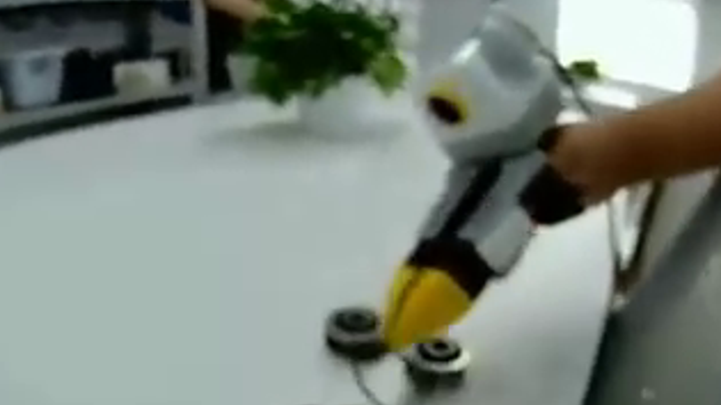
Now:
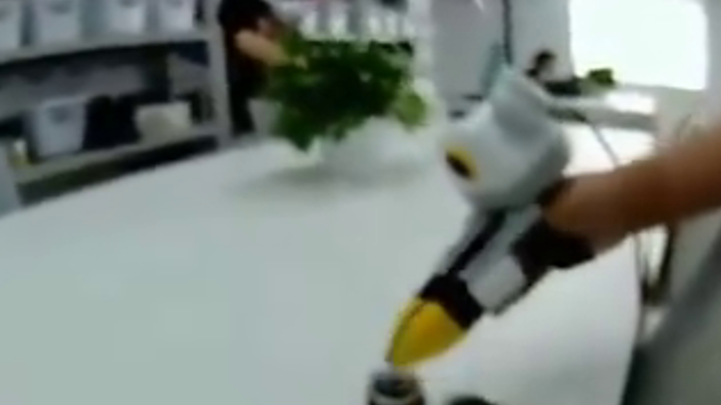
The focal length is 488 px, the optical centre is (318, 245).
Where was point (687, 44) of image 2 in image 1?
[676, 46]
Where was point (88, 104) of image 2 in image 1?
[66, 57]
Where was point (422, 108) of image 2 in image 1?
[401, 71]
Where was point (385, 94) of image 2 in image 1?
[366, 53]
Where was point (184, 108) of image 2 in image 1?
[163, 66]
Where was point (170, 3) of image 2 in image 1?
out of view
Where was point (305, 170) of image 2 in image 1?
[281, 126]
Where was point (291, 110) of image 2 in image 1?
[270, 65]
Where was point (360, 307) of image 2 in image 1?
[325, 252]
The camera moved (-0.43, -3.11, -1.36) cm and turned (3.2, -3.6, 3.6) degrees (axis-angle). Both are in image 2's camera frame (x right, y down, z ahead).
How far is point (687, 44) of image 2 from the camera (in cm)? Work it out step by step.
In image 1: (676, 46)
Lens distortion: too large to triangulate
Depth by eye ≈ 345.2 cm
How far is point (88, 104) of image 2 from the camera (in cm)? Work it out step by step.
In image 1: (66, 57)
Lens distortion: too large to triangulate
Depth by eye ≈ 225.2 cm
